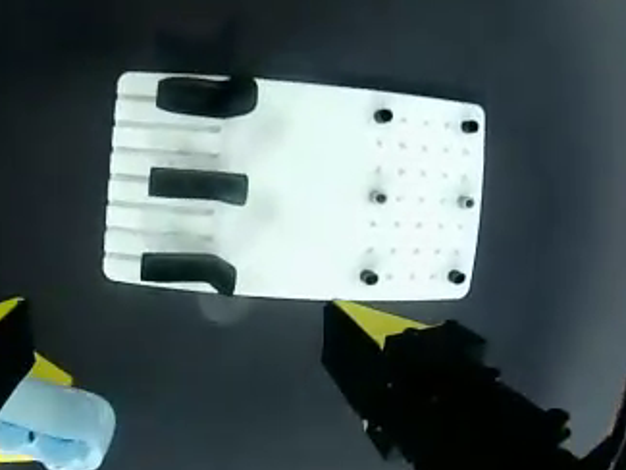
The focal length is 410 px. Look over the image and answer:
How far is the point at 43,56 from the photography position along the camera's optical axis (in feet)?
0.801

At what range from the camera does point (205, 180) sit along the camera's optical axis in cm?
25.9

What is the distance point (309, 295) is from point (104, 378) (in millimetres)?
181

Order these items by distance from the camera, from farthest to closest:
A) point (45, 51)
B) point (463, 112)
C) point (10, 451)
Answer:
point (463, 112)
point (45, 51)
point (10, 451)

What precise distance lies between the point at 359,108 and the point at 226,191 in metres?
0.118

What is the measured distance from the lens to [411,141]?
30.5 centimetres

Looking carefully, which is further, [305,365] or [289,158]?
[305,365]

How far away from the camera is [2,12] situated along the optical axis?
228mm

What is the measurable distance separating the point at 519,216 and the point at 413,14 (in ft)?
0.653

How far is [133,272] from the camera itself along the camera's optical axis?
0.280 m

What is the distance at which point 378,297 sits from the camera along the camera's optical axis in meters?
0.319

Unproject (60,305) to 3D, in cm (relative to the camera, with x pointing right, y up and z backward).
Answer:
(-19.5, -6.4, -27.8)

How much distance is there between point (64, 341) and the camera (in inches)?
11.14

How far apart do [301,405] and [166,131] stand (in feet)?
0.816

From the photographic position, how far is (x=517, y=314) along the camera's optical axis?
360mm

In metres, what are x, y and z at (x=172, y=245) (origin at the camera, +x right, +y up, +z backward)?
(-0.100, -0.009, -0.282)

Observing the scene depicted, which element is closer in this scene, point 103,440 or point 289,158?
point 103,440

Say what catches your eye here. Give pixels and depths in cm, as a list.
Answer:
- case (52, 424): 10.1 cm
